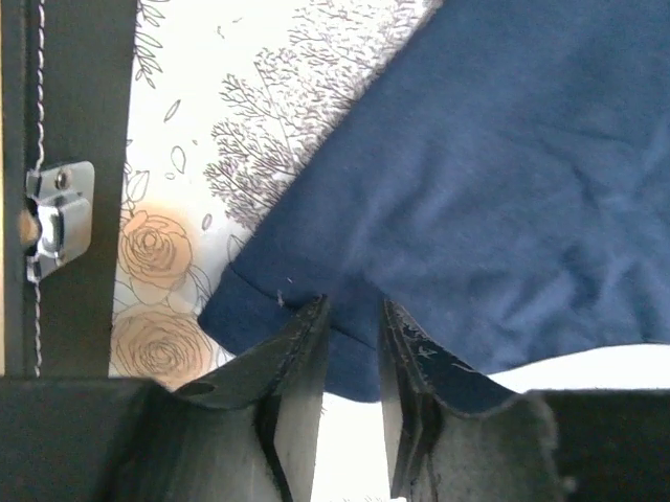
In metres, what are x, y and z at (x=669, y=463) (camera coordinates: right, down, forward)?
(0.022, 0.014, 0.029)

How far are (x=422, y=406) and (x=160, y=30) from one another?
0.129 metres

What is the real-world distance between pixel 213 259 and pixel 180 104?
0.052 m

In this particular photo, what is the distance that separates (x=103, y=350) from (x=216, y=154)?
0.083 meters

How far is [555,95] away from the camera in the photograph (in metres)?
0.135

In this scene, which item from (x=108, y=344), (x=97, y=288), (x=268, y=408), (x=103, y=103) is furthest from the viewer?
(x=108, y=344)

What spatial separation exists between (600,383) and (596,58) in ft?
0.395

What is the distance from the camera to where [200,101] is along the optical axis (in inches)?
5.61

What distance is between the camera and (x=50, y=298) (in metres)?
0.121

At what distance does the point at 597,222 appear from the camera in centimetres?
14.6

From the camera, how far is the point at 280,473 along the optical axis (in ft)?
0.279

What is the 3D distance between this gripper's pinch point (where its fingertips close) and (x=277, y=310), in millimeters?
28

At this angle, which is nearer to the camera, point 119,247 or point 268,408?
point 268,408

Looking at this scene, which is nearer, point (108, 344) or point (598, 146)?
point (598, 146)

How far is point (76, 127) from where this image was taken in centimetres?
11.7

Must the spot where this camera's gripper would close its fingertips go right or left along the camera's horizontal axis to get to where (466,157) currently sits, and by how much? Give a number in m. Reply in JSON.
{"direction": "right", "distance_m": 0.037}

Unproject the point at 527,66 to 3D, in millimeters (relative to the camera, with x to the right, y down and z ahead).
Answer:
(58, -56, 133)

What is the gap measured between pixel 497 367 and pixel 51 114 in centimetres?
15.8

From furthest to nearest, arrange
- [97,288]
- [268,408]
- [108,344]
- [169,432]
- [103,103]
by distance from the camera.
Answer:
[108,344] → [97,288] → [103,103] → [268,408] → [169,432]

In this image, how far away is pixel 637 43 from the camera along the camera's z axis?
12.9 centimetres

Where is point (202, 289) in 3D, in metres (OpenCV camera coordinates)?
(-0.047, 0.014, 0.163)

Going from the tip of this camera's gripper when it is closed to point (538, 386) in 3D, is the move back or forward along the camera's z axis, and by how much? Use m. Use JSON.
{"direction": "forward", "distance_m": 0.023}

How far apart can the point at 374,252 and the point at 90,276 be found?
90 millimetres

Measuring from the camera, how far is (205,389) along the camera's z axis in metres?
0.075

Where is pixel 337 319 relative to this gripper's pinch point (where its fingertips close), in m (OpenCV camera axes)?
(-0.004, 0.004, 0.012)

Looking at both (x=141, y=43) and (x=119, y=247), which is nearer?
(x=141, y=43)

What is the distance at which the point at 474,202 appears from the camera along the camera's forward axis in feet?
0.479
